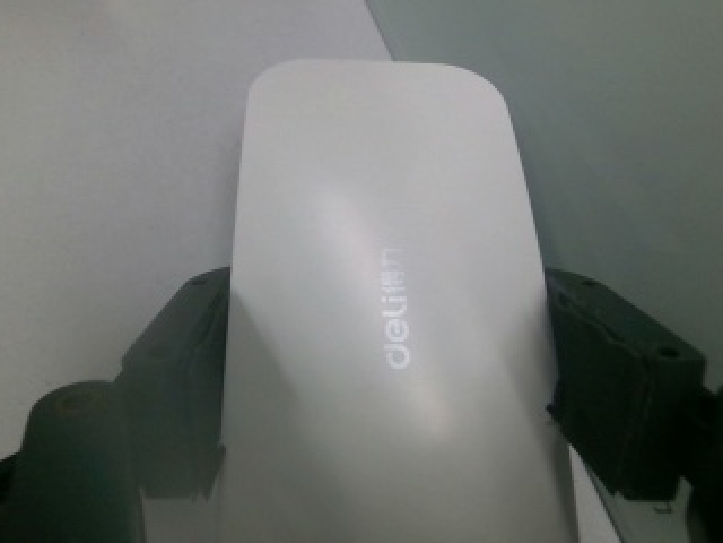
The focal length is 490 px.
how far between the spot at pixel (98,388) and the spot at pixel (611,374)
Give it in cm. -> 7.3
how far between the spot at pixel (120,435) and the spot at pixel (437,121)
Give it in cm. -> 7.8
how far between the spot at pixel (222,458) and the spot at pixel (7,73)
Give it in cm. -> 14.3
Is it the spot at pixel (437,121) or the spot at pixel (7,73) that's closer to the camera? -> spot at pixel (437,121)
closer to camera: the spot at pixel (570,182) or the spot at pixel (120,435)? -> spot at pixel (120,435)
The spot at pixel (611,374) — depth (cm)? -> 7.4
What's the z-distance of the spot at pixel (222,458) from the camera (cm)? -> 7.9
